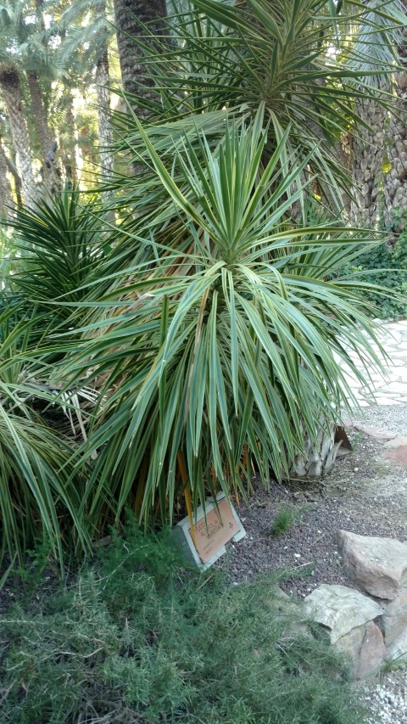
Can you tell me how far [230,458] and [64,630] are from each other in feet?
2.25

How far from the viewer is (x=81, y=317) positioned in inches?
113

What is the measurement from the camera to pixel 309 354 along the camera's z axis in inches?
73.0

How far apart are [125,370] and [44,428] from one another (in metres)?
0.39

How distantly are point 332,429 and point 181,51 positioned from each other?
6.49ft

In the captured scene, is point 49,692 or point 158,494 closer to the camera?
point 49,692

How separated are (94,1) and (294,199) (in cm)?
1501

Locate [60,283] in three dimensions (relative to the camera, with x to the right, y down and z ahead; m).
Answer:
(-0.75, -0.41, 3.19)

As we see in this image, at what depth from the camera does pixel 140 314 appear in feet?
6.49

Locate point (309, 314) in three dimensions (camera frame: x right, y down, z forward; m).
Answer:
(0.39, -0.17, 2.22)

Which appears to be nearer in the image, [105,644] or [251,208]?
[105,644]

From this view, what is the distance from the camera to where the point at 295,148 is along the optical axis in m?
2.79

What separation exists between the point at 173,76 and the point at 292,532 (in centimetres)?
233

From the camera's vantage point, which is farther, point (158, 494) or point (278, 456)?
point (158, 494)

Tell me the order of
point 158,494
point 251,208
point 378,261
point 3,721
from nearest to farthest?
point 3,721 → point 251,208 → point 158,494 → point 378,261

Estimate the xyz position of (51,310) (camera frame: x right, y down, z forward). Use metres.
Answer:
(-0.76, -0.26, 3.04)

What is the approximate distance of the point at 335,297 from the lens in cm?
198

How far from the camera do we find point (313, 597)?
7.75 feet

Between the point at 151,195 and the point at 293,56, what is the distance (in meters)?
0.83

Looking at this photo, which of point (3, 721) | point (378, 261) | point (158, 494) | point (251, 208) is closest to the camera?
point (3, 721)

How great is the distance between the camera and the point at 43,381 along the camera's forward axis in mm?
2480

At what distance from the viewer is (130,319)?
2105mm

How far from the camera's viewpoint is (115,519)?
82.4 inches
